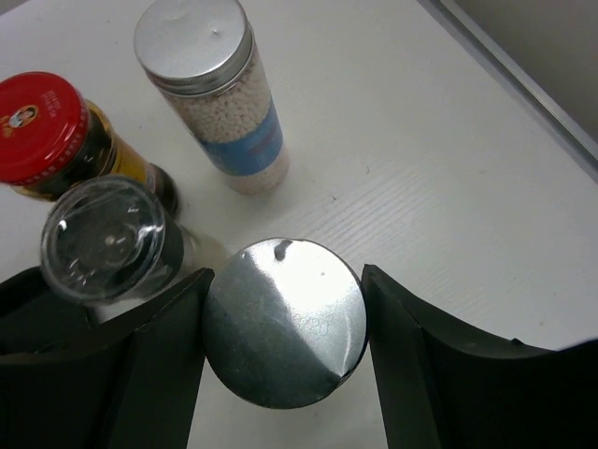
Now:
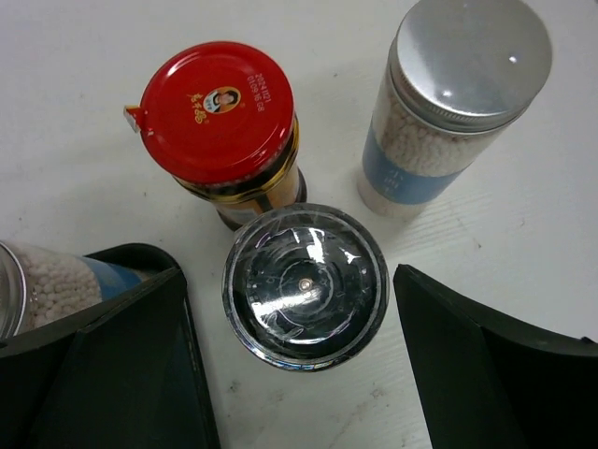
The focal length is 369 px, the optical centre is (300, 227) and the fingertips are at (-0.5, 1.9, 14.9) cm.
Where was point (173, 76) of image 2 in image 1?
out of view
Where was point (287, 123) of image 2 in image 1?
[76, 121]
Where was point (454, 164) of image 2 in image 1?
[255, 107]
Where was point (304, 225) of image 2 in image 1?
[96, 194]
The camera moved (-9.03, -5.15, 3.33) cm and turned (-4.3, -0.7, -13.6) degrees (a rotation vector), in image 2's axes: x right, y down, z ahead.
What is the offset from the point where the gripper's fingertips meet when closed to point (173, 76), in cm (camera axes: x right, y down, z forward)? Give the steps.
Same point in image 1: out of view, so can't triangulate
Depth ≈ 15.5 cm
Right of the camera = (x - centre x) * depth / focal length = (173 - 300) * 15.5 / 369 = -5.3 cm
Down from the camera = (y - centre y) * depth / focal length = (76 - 227) * 15.5 / 369 = -6.3 cm
From the fingertips = (right, down, depth) - fingertips = (-5.3, -6.3, 15.5) - (-0.5, 1.9, 14.9) = (-4.8, -8.2, 0.6) cm
If I closed now, would that point be between the fingertips? no
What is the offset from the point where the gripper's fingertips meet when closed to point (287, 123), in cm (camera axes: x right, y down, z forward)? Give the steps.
Same point in image 1: (76, 121)
Lens distortion: small
Corrected for the turn = (76, 121) rotated by (4.3, 0.7, 13.6) degrees = (111, 40)
Shift in x = 111 - 287 = -176 px
Pixels from centre = 111 - 300 = -189 px
Depth = (focal length * move right - pixels from centre * move ahead) / shift = (369 * (-9.03) - (-189) * 3.33) / (-176) = (-3332.07 - (-629.37)) / (-176) = -2702.7 / (-176) = 15.4 cm
Right of the camera = (x - centre x) * depth / focal length = (287 - 300) * 15.4 / 369 = -0.5 cm
Down from the camera = (y - centre y) * depth / focal length = (123 - 227) * 15.4 / 369 = -4.3 cm
From the fingertips = (right, down, depth) - fingertips = (-0.5, -4.3, 15.4) - (-0.5, 1.9, 14.9) = (0.0, -6.2, 0.5) cm
If I closed now, would that point be between the fingertips? no
